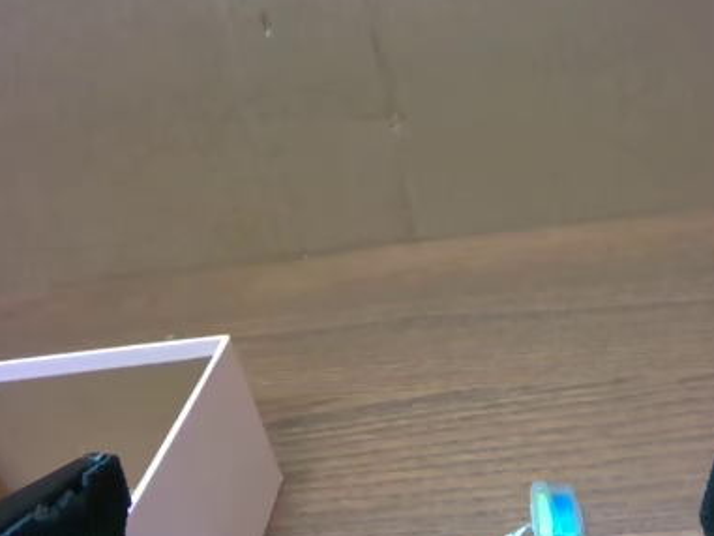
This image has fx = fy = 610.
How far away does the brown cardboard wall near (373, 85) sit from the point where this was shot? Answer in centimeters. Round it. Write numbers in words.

fifty-eight centimetres

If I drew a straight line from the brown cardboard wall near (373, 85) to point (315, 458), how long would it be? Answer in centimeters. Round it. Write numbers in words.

thirty-five centimetres

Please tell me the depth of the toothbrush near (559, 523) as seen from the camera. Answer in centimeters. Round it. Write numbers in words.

twenty-eight centimetres

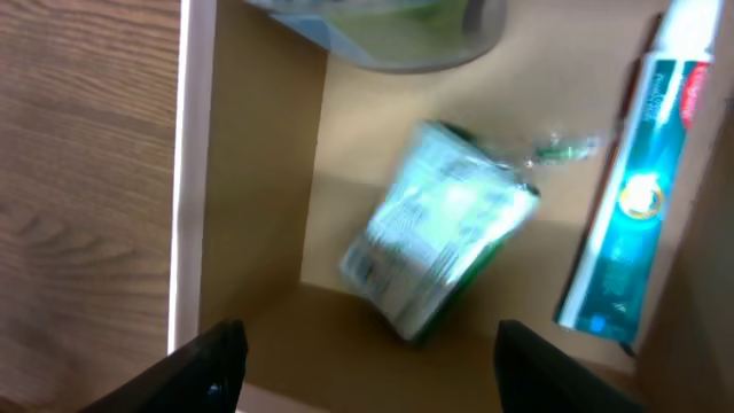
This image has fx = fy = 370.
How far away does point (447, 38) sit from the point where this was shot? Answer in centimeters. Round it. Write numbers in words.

thirteen centimetres

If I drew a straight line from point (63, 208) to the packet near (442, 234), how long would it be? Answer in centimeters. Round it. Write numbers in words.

twenty-eight centimetres

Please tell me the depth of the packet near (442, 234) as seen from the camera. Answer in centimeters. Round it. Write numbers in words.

seventeen centimetres

